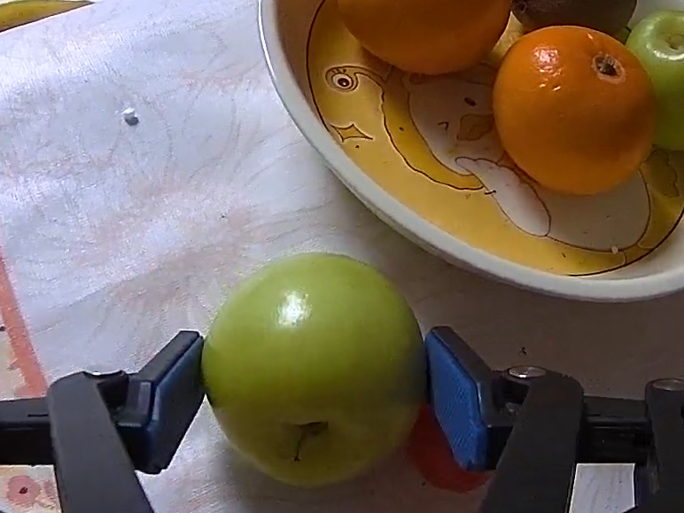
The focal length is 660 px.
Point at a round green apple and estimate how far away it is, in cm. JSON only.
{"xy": [314, 367], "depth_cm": 12.3}
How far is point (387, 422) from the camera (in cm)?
12.9
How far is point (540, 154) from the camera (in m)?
0.197
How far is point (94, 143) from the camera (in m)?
0.210
